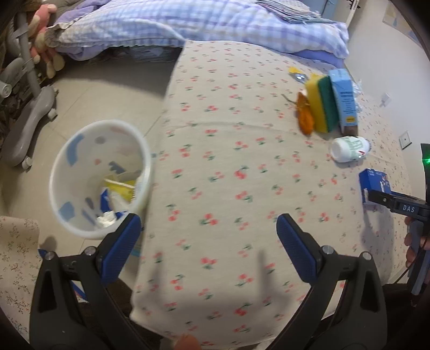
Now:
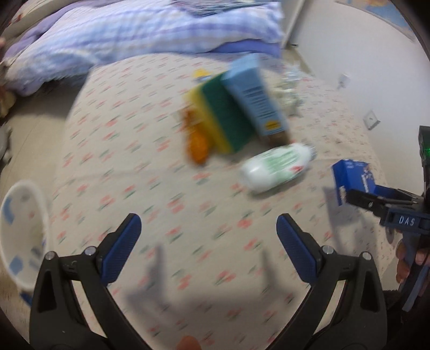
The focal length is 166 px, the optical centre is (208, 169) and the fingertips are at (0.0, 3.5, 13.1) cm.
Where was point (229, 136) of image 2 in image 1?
[327, 120]
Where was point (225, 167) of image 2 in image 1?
[322, 141]
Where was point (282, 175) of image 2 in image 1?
[355, 154]
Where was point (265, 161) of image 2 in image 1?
[346, 142]
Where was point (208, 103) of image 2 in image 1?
[319, 94]
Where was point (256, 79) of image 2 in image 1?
[351, 86]
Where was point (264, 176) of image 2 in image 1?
[348, 150]
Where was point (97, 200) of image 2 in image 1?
[232, 143]
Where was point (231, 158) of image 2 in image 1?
[323, 136]
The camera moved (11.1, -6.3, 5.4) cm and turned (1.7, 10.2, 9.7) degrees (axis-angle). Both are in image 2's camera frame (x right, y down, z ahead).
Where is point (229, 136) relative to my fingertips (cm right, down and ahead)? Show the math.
Same point in image 1: (327, 120)
Lens distortion: too large to triangulate
Estimated depth ≈ 17.7 cm
Right of the camera = (x - centre x) · depth / focal length = (229 - 208) · 17.7 / 166 = 2.2 cm
Down from the camera = (y - centre y) · depth / focal length = (136 - 169) · 17.7 / 166 = -3.5 cm
From the fingertips = (right, down, depth) - fingertips = (2.2, -3.5, 17.7) - (0.0, 3.5, 13.1) = (2.2, -7.0, 4.6) cm
Between the fingers? no
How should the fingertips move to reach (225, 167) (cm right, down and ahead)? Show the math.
Same point in image 1: (322, 141)
Lens distortion: too large to triangulate
Estimated depth ≈ 19.7 cm
Right of the camera = (x - centre x) · depth / focal length = (225 - 208) · 19.7 / 166 = 2.0 cm
Down from the camera = (y - centre y) · depth / focal length = (167 - 169) · 19.7 / 166 = -0.2 cm
From the fingertips = (right, down, depth) - fingertips = (2.0, -0.2, 19.7) - (0.0, 3.5, 13.1) = (2.0, -3.7, 6.6) cm
Between the fingers? no
